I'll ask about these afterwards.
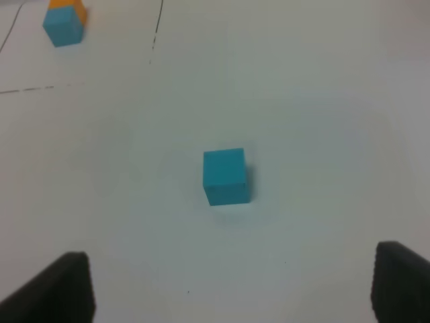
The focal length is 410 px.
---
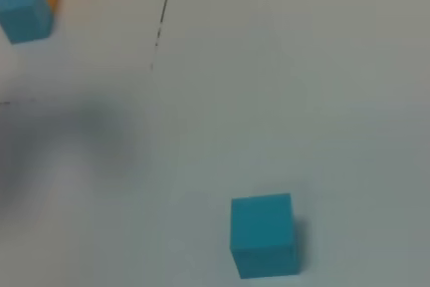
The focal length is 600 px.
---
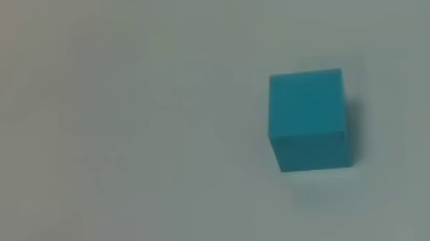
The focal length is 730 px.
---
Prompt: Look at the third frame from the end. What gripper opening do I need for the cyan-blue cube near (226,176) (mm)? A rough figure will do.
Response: To grasp the cyan-blue cube near (226,176), the gripper must open about 41 millimetres.

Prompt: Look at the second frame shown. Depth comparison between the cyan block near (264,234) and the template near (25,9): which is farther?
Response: Of the cyan block near (264,234) and the template near (25,9), the one sitting further away is the template.

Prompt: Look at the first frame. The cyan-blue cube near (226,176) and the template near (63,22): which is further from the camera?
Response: Between the cyan-blue cube near (226,176) and the template near (63,22), the greater distance from the camera belongs to the template.

